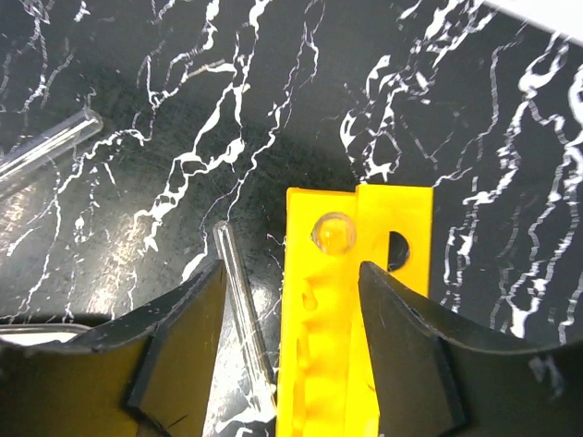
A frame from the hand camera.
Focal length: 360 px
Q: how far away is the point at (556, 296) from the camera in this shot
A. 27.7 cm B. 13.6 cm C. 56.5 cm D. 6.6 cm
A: A
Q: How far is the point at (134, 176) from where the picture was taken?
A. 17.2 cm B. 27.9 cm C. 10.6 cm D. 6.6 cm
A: B
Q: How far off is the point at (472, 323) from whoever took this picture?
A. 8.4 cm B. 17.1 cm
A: A
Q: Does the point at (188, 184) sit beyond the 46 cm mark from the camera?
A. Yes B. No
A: B
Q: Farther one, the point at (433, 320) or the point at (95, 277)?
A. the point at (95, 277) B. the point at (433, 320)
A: A
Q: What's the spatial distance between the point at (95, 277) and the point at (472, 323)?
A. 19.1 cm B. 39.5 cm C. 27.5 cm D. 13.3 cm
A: C
